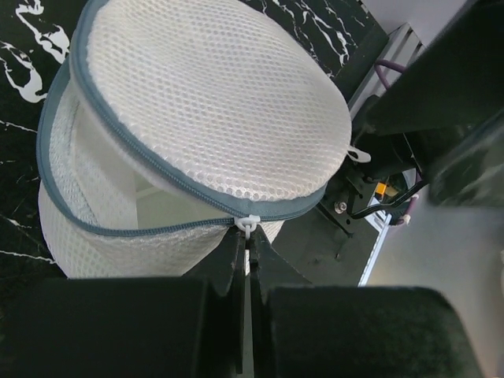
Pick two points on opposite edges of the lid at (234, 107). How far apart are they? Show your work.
Real span ≈ 13.6 cm
Opposite edges: (71, 44), (346, 151)
Apparent span = √((346 - 71)² + (151 - 44)²) = 295 px
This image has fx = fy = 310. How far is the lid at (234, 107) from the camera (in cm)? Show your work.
Depth = focal length × real span / apparent span = 310 × 13.6 / 295 = 14.3 cm
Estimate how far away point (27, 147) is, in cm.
21.4
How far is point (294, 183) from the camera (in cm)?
14.1
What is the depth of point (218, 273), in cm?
8.6
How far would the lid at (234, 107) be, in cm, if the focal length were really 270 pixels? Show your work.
Depth = focal length × real span / apparent span = 270 × 13.6 / 295 = 12.4 cm
